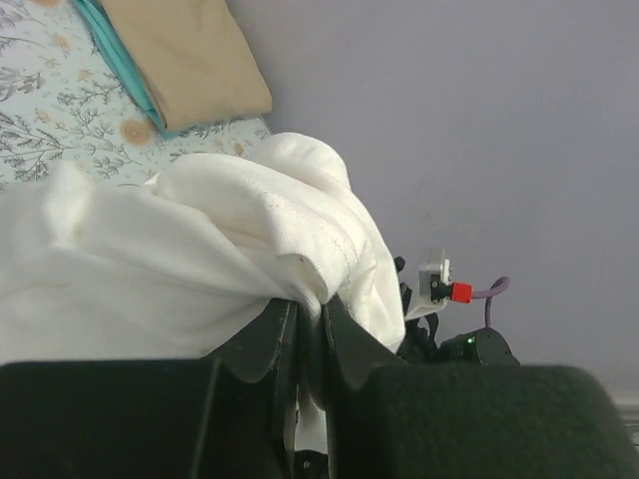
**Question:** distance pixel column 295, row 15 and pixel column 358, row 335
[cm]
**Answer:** 67.9 cm or so.

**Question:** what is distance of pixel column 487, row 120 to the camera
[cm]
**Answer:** Looks like 57.1 cm.

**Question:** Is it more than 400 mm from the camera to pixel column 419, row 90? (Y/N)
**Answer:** Y

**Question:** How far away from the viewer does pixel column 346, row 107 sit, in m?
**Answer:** That's 0.671 m.

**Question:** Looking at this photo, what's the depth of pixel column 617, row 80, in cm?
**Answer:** Looks like 47.9 cm.

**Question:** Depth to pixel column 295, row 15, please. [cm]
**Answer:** Looks like 64.0 cm.

